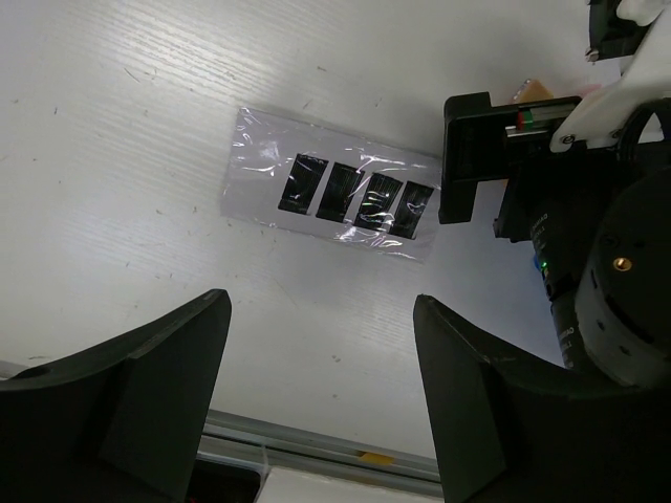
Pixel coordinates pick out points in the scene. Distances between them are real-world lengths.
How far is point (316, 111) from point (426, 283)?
166mm

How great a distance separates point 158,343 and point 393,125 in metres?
0.252

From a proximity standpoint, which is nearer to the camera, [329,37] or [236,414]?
[329,37]

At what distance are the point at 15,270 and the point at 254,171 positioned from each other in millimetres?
193

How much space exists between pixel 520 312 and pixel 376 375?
0.142 meters

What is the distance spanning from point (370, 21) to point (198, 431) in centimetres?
26.9

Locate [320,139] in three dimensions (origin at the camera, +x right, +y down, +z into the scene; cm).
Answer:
(-1.1, -8.3, 29.7)

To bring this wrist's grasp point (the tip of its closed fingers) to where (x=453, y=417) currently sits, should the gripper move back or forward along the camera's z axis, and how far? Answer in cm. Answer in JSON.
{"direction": "back", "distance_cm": 4.8}

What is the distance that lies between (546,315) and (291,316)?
23.3cm

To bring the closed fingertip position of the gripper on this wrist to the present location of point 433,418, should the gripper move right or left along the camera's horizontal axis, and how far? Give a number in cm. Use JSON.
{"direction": "right", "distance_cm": 3.5}

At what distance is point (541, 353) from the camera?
39.1 centimetres

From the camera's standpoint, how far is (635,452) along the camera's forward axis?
0.045 metres

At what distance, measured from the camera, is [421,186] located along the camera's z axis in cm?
31.9

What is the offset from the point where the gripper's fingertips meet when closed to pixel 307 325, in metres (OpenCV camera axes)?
(-0.017, 0.042, 0.199)

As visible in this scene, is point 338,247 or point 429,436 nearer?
point 338,247

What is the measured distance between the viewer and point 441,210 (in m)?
0.267

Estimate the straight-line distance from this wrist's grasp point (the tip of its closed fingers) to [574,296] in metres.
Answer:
0.112

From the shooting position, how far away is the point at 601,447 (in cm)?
5.0

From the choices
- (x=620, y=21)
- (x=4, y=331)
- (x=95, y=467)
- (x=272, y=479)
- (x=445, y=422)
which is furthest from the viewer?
(x=272, y=479)

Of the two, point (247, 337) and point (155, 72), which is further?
point (247, 337)

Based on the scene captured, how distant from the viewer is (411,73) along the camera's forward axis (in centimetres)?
29.1

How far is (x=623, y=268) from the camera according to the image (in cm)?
10.8

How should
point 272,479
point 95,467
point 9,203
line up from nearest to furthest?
point 95,467 < point 9,203 < point 272,479

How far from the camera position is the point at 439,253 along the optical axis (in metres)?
0.342

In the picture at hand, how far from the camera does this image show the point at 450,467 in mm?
103

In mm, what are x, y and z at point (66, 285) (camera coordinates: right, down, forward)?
(-205, 23, 311)

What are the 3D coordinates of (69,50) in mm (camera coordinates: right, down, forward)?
(-169, -131, 260)
